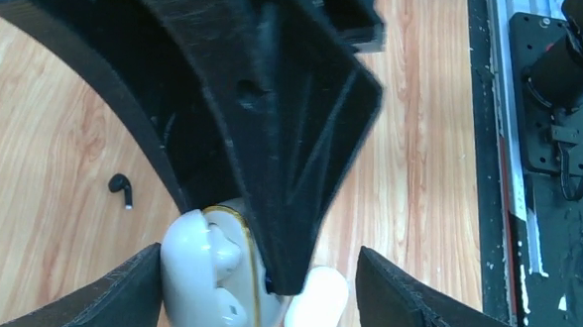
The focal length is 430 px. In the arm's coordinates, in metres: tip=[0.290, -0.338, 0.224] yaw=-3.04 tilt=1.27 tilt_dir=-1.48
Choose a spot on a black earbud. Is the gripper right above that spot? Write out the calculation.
Black earbud: at (118, 183)
Spot straight below the gripper: (260, 255)
Gap right in the image ~ -0.114 m
Gap up in the image ~ 0.113 m
Image right, in the arm's axes = (cos(yaw), sin(yaw)) = (cos(-3.04), sin(-3.04)) = (-0.995, -0.101)
Image up, in the arm's axes = (-sin(yaw), cos(yaw)) = (0.101, -0.995)
Move = gap right * image right + gap up * image up = -0.114 * (-0.995, -0.101) + 0.113 * (0.101, -0.995) = (0.125, -0.101) m
New position = tip + move = (0.290, -0.338) + (0.125, -0.101) = (0.415, -0.439) m
Distance to move = sqrt(0.125**2 + (-0.101)**2) = 0.161 m
Lined up (within 0.02 m)? 0.161 >= 0.02, so no
